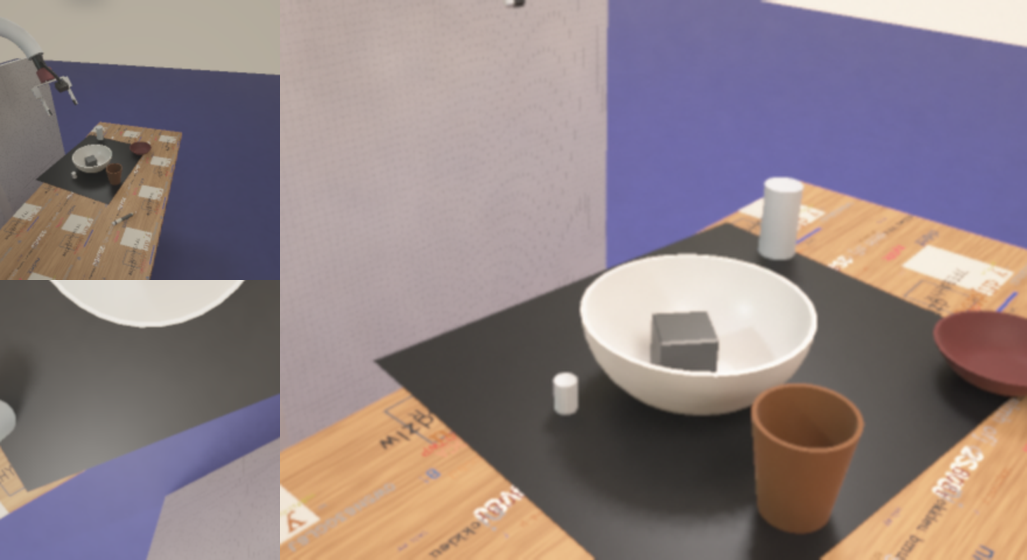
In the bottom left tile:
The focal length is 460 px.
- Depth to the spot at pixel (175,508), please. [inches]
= 44.0
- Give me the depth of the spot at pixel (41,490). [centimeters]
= 50.6
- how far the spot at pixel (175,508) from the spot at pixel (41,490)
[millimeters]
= 655
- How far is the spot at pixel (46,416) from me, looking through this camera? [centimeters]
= 46.9
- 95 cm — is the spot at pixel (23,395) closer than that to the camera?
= yes
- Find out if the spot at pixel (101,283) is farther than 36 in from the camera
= no
